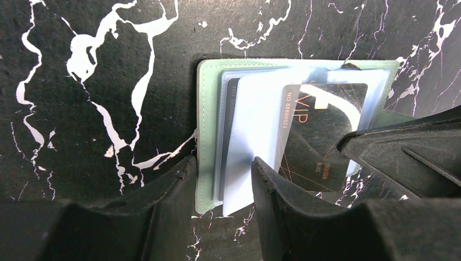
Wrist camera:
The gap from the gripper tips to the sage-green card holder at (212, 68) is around 58 mm.
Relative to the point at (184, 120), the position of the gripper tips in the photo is lower.
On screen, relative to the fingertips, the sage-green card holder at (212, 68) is higher.
